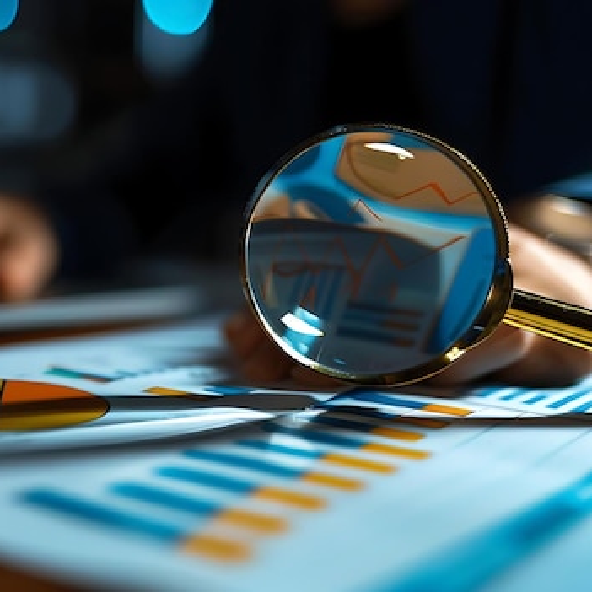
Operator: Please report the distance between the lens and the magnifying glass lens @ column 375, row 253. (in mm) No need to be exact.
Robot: 413mm
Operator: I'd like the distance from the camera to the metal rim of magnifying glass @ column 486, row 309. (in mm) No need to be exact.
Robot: 391mm
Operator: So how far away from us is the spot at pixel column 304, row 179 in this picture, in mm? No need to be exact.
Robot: 412mm
